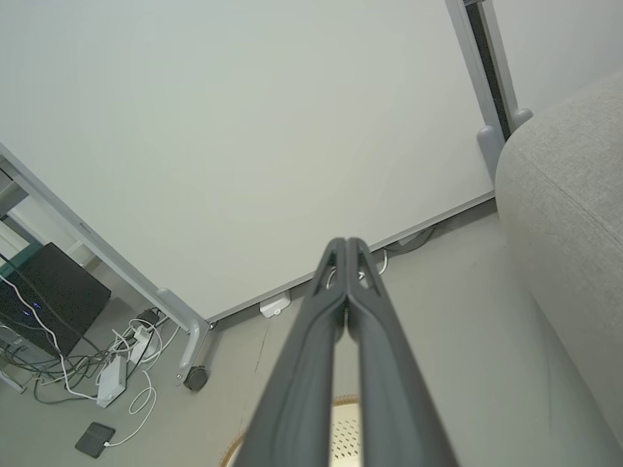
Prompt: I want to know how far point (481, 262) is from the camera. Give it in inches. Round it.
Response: About 28in from the camera.

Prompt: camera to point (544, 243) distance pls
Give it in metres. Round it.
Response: I'd estimate 0.31m.

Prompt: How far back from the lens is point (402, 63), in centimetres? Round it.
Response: 60cm or so.

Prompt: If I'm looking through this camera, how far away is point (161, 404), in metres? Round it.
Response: About 0.99m.

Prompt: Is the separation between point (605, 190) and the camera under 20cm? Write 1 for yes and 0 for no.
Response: 0

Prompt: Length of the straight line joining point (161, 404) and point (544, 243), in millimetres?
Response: Around 1094mm.

